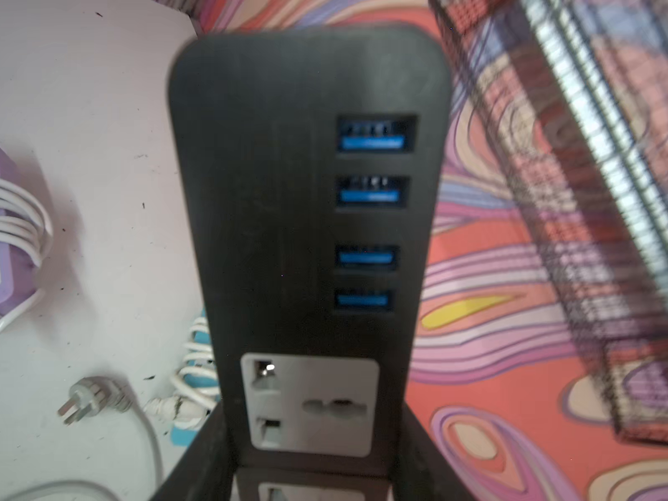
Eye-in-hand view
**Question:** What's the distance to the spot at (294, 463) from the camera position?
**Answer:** 3.1 in.

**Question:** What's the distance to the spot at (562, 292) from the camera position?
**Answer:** 15.3 in.

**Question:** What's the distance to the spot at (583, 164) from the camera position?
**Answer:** 14.0 in.

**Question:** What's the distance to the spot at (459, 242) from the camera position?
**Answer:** 17.6 in.

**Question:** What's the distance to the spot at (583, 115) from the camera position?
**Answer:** 12.2 in.

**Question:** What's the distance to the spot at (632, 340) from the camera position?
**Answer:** 14.0 in.

